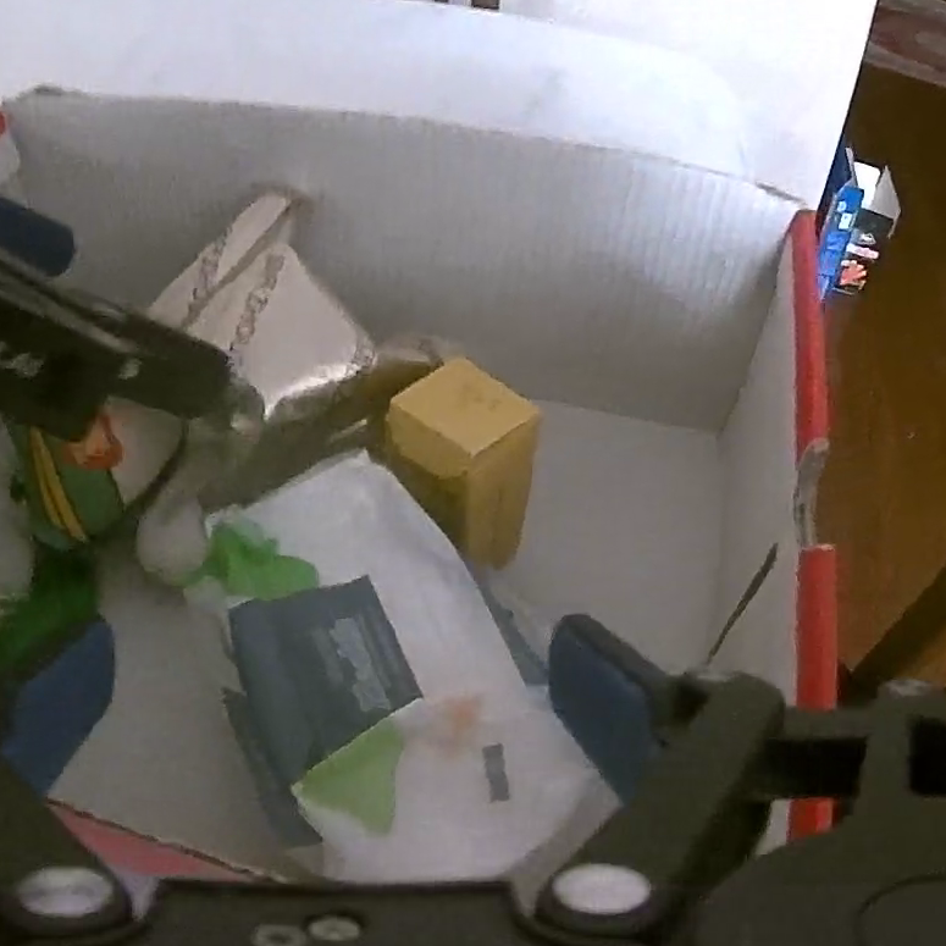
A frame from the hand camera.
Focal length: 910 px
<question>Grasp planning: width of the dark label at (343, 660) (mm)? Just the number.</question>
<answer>39</answer>
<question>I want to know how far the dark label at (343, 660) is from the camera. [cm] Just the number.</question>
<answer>21</answer>
